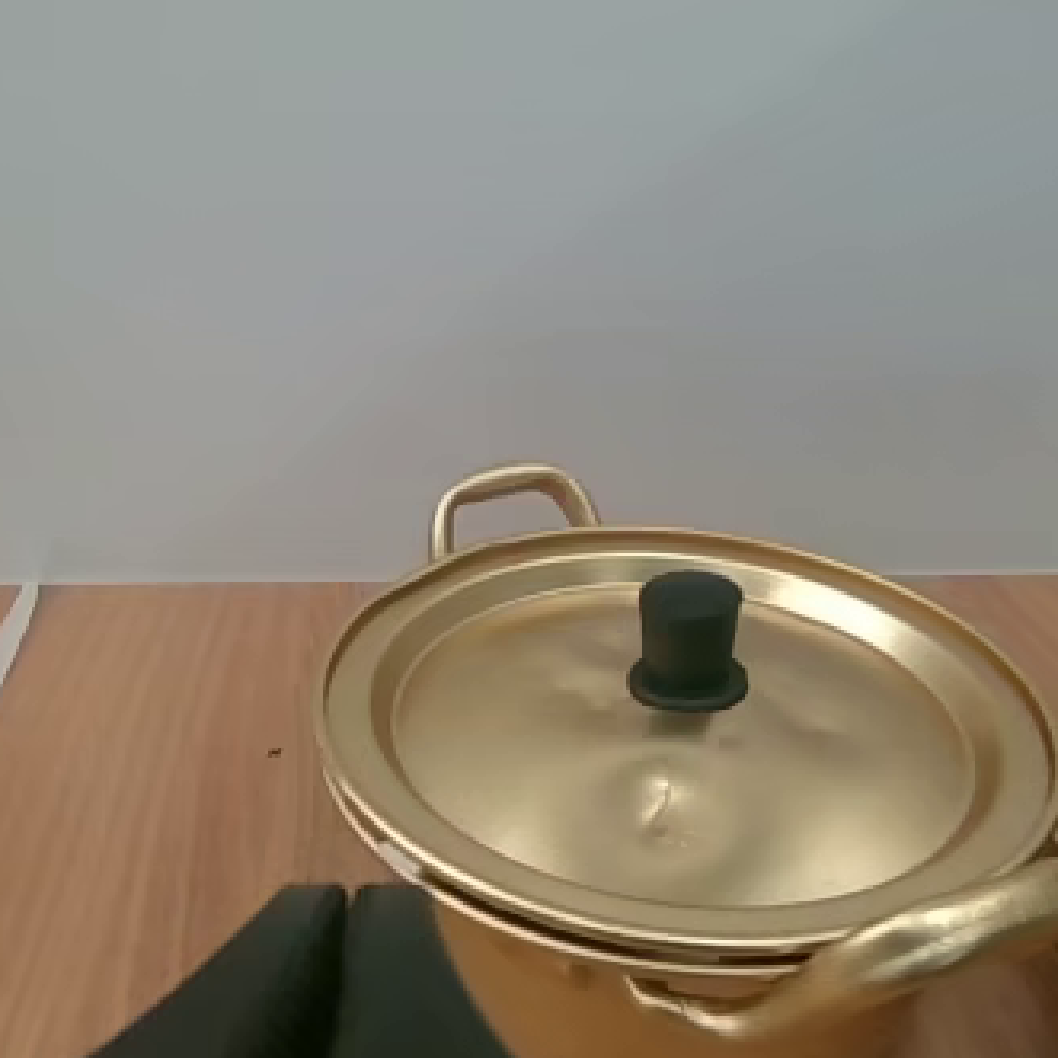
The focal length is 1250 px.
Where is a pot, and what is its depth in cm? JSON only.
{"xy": [714, 794], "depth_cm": 26.1}
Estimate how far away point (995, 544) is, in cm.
50.4
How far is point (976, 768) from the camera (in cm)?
27.7
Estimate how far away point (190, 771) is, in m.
0.390
